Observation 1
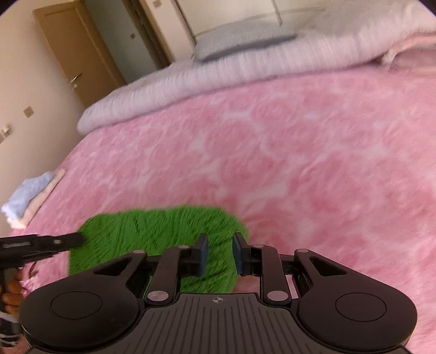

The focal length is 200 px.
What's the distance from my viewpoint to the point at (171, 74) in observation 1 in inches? 29.0 inches
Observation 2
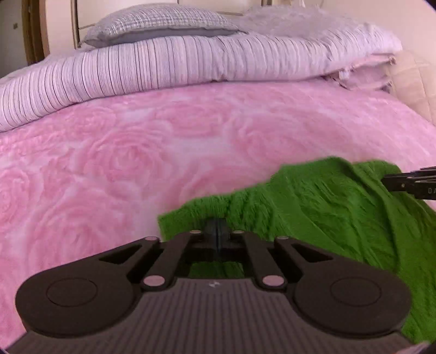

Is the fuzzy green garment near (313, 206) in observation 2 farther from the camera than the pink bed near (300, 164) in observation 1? no
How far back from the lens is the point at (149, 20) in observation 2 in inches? 13.6 inches
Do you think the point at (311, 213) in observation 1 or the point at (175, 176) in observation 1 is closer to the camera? the point at (311, 213) in observation 1
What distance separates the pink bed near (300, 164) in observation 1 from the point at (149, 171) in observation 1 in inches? 12.4 inches
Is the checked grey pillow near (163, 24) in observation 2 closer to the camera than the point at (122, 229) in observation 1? no
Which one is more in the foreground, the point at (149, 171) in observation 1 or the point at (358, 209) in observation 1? the point at (358, 209) in observation 1
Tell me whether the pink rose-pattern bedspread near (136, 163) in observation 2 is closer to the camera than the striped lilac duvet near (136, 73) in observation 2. yes
